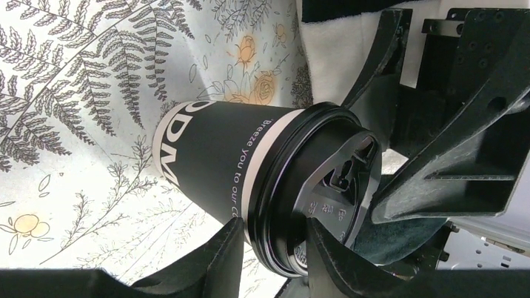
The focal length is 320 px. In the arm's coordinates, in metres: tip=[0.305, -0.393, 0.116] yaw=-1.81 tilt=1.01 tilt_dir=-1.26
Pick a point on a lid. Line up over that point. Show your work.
Lid: pixel (334, 192)
Where the gripper would land: (183, 184)
Offset right in the image ≈ 0.019 m
Offset up in the image ≈ 0.013 m (measured parallel to the ground, though from here the point appears below the landing spot)
Image right, in the arm's axes = (cos(yaw), sin(yaw)) = (cos(-1.81), sin(-1.81)) = (-0.237, -0.972)
Image up, in the arm's axes = (-sin(yaw), cos(yaw)) = (0.972, -0.237)
Move = offset right × image right + offset up × image up = 0.019 × (-0.237, -0.972) + 0.013 × (0.972, -0.237) = (0.008, -0.022) m
Goal = tip + move = (0.305, -0.393) + (0.008, -0.022) = (0.313, -0.415) m
Length of the move = √(0.008² + (-0.022)²) = 0.023 m
Already lined up (within 0.02 m)? 0.023 ≥ 0.02, so no
